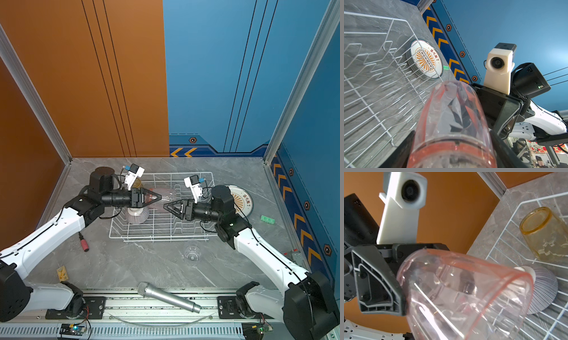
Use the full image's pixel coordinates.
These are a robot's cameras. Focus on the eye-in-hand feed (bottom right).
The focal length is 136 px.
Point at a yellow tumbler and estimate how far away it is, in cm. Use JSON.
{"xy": [546, 236], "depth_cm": 27.8}
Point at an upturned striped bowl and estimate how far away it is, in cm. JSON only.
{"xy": [542, 291], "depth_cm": 26.6}
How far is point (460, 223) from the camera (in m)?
0.73
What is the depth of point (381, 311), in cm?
12.0
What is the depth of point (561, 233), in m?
0.28
